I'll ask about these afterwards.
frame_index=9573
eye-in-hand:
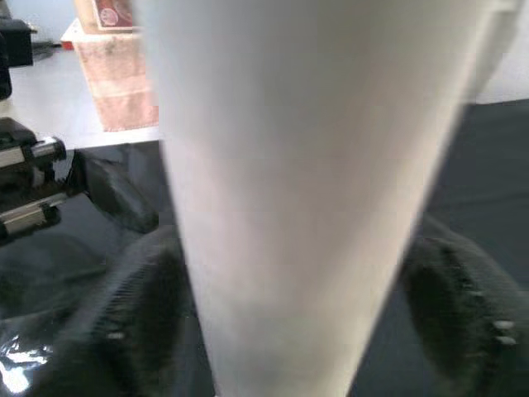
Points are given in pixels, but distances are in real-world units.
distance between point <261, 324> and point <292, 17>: 5.4 cm
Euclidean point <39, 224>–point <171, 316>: 14.0 cm
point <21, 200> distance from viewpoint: 16.8 cm
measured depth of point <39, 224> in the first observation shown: 17.3 cm
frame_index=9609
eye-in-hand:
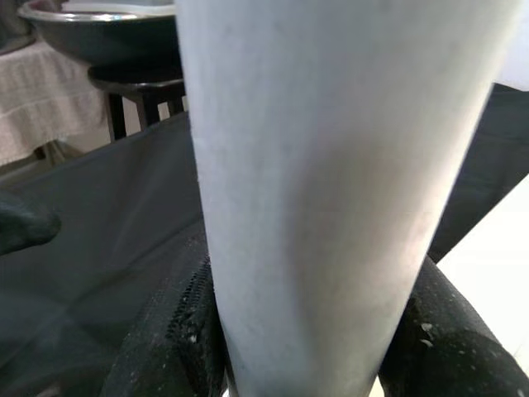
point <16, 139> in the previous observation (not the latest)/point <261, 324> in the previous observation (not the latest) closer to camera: point <261, 324> in the previous observation (not the latest)
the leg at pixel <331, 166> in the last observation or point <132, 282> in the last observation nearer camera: the leg at pixel <331, 166> in the last observation
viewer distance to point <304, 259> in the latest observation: 5.3 cm
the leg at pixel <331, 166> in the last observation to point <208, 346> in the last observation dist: 4.1 cm
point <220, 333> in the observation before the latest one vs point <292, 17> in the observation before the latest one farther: point <220, 333> in the observation before the latest one
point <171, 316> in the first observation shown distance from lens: 7.3 cm
